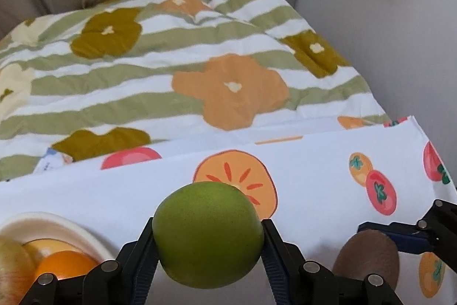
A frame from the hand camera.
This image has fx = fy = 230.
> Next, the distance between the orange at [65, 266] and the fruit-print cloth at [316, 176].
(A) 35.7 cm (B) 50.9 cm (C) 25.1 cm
C
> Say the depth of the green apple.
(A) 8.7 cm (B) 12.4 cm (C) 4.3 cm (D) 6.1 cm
A
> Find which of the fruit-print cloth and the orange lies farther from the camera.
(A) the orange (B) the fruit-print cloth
B
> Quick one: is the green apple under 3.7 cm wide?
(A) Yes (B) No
B
